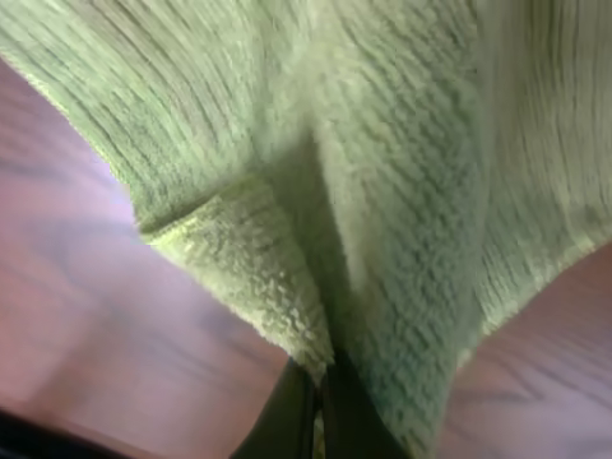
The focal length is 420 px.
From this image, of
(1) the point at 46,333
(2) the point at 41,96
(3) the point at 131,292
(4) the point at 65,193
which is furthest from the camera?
(1) the point at 46,333

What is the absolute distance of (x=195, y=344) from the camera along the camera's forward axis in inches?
9.47

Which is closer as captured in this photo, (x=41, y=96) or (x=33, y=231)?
(x=41, y=96)

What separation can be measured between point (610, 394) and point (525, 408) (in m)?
0.044

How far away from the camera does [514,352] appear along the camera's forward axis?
8.65 inches

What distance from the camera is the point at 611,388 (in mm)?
224

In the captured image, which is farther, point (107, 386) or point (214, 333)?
point (107, 386)

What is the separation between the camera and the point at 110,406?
0.273 m

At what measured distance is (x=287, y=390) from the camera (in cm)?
7.5

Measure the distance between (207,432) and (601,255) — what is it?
0.253 m

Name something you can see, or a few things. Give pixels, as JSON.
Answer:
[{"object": "cloth", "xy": [416, 191]}]

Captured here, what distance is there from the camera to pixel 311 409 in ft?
0.224

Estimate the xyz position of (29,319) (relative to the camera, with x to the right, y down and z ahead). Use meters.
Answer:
(-0.164, 0.053, 0.245)

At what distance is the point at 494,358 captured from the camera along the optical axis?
0.223 meters

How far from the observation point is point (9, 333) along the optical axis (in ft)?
0.828

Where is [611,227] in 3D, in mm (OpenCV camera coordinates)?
(133, -1, 177)

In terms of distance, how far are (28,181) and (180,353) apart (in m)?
0.123
